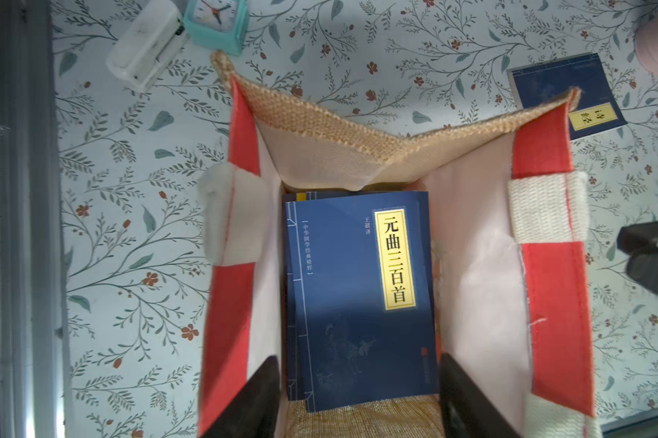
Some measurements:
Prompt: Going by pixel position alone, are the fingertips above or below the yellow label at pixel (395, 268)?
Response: below

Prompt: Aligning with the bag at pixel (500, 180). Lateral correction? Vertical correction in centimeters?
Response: 9.2 right, then 3.9 up

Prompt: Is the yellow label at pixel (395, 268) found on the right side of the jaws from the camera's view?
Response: yes

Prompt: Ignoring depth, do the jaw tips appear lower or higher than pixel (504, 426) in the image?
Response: higher

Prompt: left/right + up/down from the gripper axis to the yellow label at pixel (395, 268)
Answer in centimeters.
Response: 3.7 right, then 5.8 down

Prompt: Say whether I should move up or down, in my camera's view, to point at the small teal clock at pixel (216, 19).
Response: up

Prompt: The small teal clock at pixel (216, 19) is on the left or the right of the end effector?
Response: left

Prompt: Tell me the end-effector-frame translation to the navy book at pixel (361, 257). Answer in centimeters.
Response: 0.4 right, then 4.7 down, then 13.7 forward

